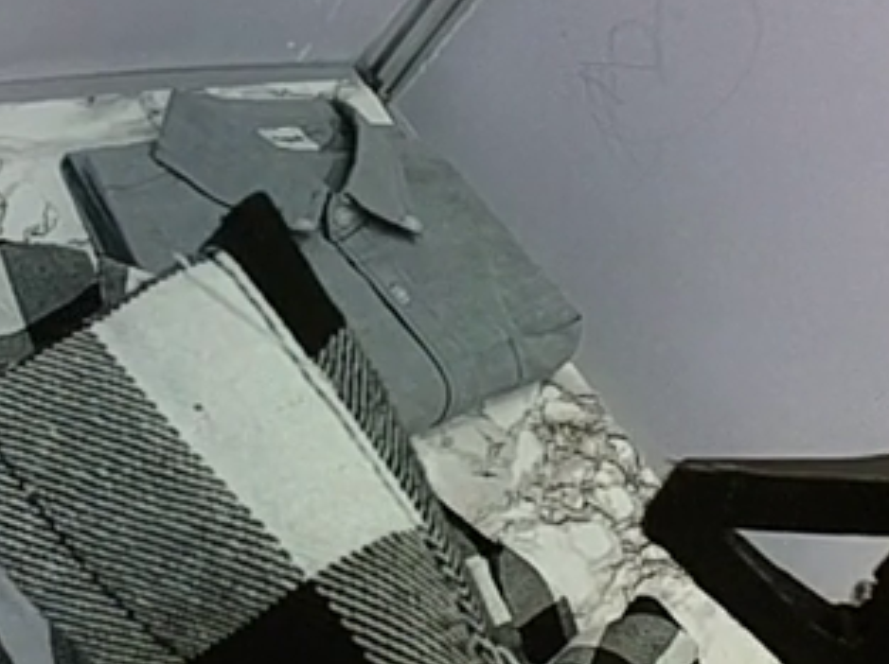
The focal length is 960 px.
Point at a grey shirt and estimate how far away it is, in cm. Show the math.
Position in the image: (455, 316)
Endpoints: (159, 136), (554, 366)
Apparent size = √((554 - 159)² + (366 - 136)²) = 457 px
Real size ≈ 26.8 cm
Distance from the camera = focal length · real size / apparent size = 960 · 26.8 / 457 = 56.3 cm
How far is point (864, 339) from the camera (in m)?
0.560
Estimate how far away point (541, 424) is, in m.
0.579
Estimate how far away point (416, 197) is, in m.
0.597
